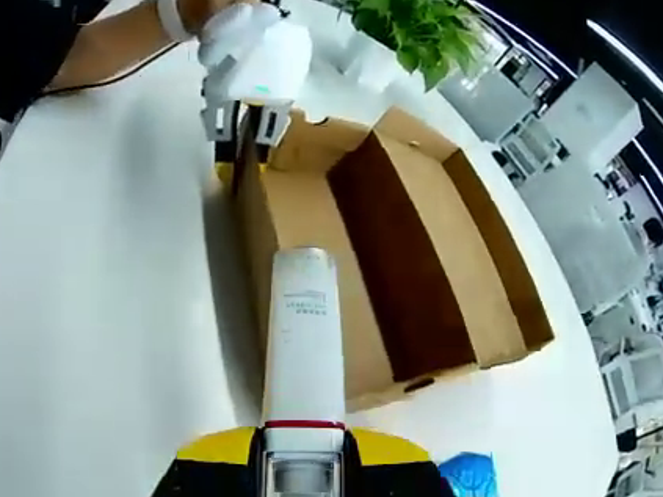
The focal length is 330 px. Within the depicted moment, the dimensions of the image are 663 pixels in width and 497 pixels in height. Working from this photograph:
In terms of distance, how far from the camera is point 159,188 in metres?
0.305

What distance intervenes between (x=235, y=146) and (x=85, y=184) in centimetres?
16.3

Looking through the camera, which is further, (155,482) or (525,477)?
(525,477)

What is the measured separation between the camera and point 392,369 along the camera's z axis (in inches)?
12.48

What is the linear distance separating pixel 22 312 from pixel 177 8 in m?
0.313

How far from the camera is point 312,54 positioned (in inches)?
29.65

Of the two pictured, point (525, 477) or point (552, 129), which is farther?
point (552, 129)

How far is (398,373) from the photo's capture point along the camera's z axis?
1.039 ft

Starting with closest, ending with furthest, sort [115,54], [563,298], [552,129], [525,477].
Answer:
[115,54] → [525,477] → [563,298] → [552,129]

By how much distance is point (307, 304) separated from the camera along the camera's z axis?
122 millimetres

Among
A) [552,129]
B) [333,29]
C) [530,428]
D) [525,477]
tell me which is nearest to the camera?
[525,477]

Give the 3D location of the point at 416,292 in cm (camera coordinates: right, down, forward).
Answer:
(8.5, 4.2, 32.1)

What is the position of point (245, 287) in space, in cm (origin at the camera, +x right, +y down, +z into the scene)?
(-7.8, 3.5, 29.1)

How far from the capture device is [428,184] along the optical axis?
0.390m

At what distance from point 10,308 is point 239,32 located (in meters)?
0.275

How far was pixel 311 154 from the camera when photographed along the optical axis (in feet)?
1.298

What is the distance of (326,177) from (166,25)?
0.915 feet

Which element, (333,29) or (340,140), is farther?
(333,29)

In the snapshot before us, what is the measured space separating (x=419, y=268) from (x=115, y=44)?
0.414 m

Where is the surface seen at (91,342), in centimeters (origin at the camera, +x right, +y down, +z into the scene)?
(-18.1, 6.8, 19.5)

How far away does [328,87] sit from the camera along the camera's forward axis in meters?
0.649

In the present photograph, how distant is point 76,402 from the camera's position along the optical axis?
0.538 ft

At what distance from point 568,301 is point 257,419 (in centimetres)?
85.3
